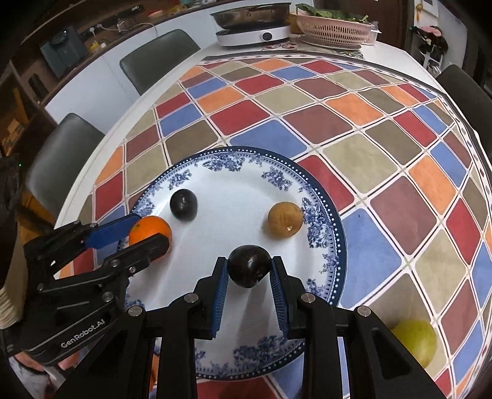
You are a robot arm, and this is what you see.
the small dark fruit at (250, 262) distance from lens = 10.7 centimetres
width across the small dark fruit at (250, 262) = 2.7 centimetres
the brown fruit at (286, 216) → the small dark fruit at (250, 262) length = 4.8 centimetres
the brown fruit at (286, 216) width estimate = 2.7 centimetres
the brown fruit at (286, 216) depth estimate = 13.8 centimetres
